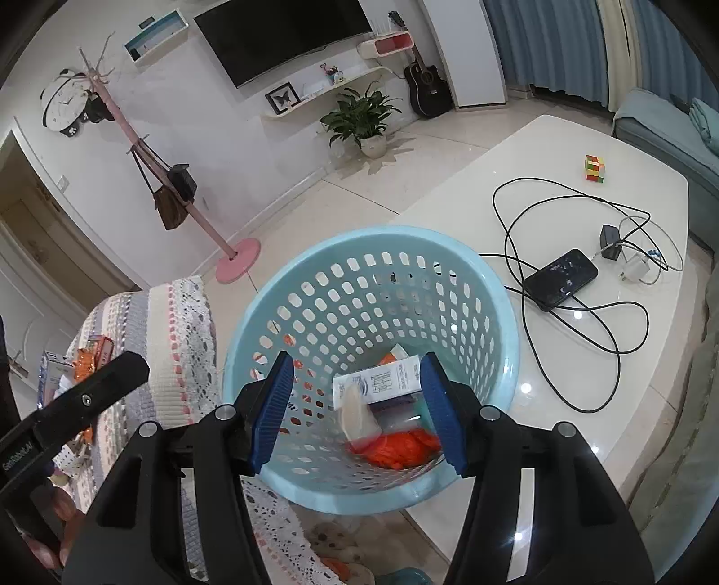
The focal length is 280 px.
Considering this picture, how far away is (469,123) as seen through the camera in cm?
168.1

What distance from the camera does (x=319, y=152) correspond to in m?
1.753

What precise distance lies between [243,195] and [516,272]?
66.60 inches

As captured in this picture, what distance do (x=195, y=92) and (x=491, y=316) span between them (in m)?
1.824

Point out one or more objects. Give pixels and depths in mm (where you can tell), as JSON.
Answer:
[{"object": "white table", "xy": [568, 424]}, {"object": "light blue perforated basket", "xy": [359, 293], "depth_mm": 346}, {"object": "coloured cube", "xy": [595, 168]}, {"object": "white carton", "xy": [386, 383]}, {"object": "pink coat stand", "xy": [237, 261], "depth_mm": 1595}, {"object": "orange wrapper", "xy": [399, 447], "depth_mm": 291}]

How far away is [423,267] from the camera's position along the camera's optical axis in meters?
0.281

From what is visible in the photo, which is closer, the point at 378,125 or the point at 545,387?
the point at 545,387

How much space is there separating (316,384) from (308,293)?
12.7cm

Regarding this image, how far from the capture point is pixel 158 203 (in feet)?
3.603

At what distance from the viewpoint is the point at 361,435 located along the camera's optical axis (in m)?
0.292

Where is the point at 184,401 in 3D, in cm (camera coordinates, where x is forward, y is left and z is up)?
(18.2, 14.4, -9.0)

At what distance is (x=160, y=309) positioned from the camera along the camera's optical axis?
24.3 centimetres

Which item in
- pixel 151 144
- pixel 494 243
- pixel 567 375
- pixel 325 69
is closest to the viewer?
pixel 567 375

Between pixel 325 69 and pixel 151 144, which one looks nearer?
pixel 151 144

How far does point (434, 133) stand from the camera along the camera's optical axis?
1.732 meters

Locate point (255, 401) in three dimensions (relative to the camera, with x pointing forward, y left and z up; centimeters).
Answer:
(8.3, 3.5, -3.6)

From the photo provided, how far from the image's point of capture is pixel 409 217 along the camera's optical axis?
2.184 ft

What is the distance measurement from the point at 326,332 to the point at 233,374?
14.7 cm
